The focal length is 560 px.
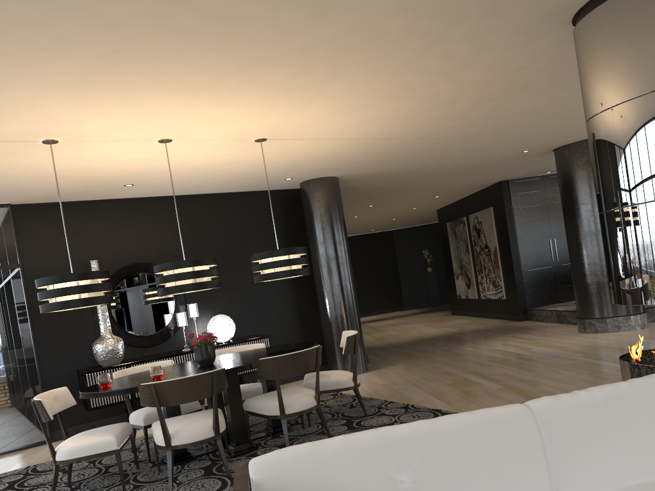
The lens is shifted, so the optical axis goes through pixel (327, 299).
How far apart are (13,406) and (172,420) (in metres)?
2.99

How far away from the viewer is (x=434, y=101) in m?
4.93

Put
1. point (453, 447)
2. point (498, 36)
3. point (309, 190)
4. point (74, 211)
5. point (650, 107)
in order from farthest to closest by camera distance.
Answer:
point (309, 190) → point (74, 211) → point (498, 36) → point (650, 107) → point (453, 447)

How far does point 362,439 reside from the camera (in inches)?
72.4

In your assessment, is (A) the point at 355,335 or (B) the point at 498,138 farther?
(B) the point at 498,138

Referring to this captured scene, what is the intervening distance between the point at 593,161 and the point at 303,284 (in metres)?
5.04

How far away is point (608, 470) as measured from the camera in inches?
73.7

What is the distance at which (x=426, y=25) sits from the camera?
336 cm

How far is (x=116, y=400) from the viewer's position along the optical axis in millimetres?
6244

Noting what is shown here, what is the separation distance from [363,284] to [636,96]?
15668 millimetres

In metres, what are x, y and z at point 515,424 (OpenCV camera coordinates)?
(0.62, 0.41, 1.87)

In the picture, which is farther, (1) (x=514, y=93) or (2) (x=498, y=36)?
(1) (x=514, y=93)

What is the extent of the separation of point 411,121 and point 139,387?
11.5 ft

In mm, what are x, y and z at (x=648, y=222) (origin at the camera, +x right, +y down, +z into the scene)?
(1837, -439, 3228)

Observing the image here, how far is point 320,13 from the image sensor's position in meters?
3.01

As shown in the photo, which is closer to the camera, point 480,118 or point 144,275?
point 480,118

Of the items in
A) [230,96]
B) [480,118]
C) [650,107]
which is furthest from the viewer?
[480,118]

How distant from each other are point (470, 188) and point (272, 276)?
7.40m

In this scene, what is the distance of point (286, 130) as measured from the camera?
202 inches

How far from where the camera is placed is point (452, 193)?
11.6m

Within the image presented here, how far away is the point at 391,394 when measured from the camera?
615cm

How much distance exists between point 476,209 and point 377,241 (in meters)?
6.92

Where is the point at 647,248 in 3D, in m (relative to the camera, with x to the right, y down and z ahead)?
(1.85, -0.30, 3.26)
